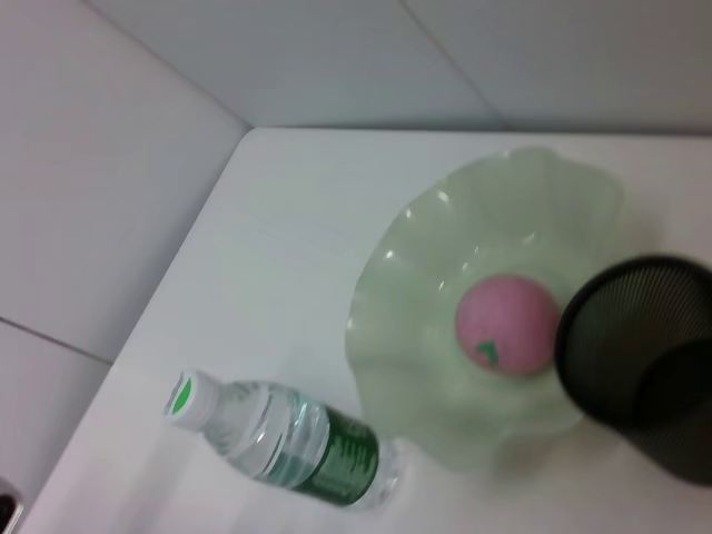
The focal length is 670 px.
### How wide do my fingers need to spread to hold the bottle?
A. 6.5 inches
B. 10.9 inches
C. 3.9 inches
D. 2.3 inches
D. 2.3 inches

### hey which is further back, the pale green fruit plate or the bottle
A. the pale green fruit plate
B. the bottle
A. the pale green fruit plate

